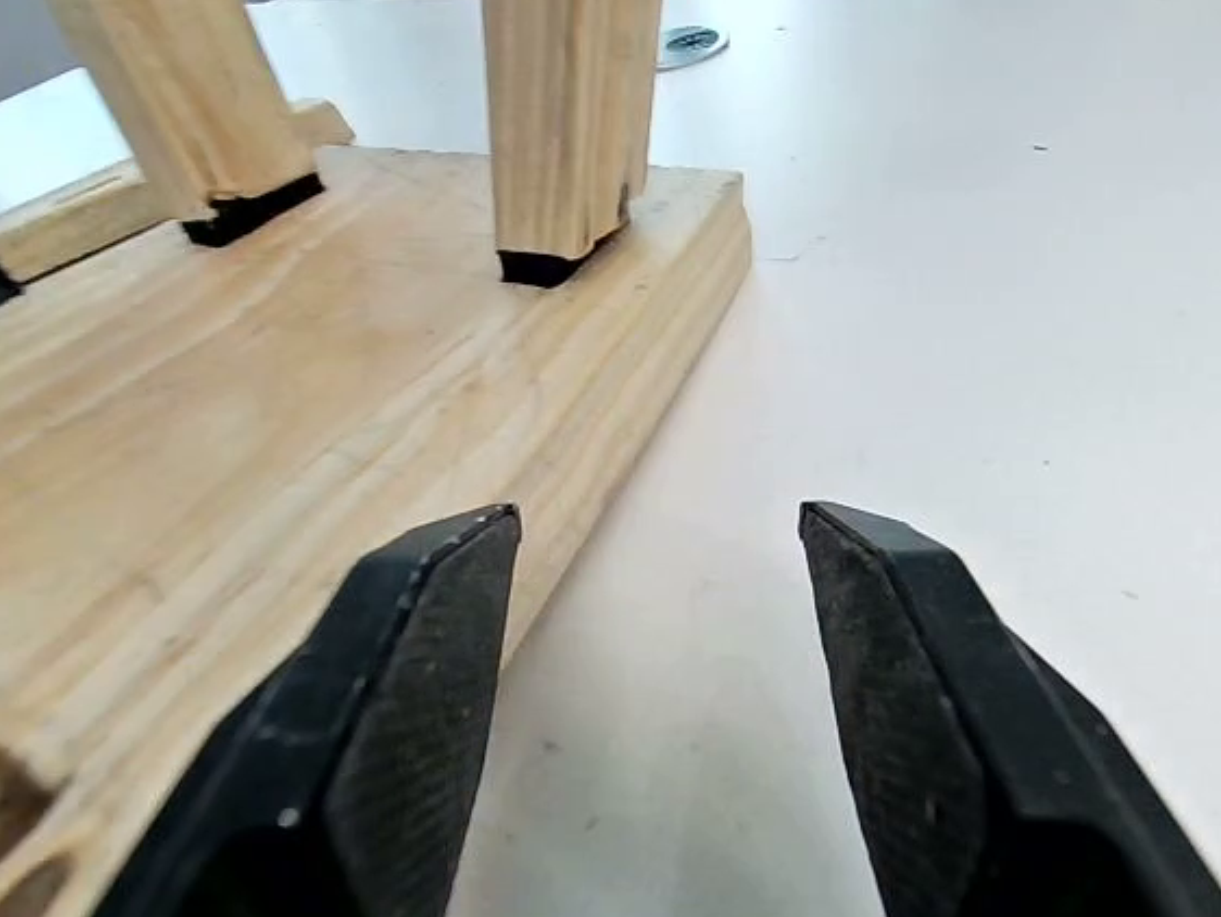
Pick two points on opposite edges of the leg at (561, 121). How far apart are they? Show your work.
True size ≈ 3.7 cm
Opposite edges: (492, 121), (648, 121)
Apparent size = 648 - 492 = 156 px
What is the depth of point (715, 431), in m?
0.153
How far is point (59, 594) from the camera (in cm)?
10.5
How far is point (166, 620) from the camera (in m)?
0.100
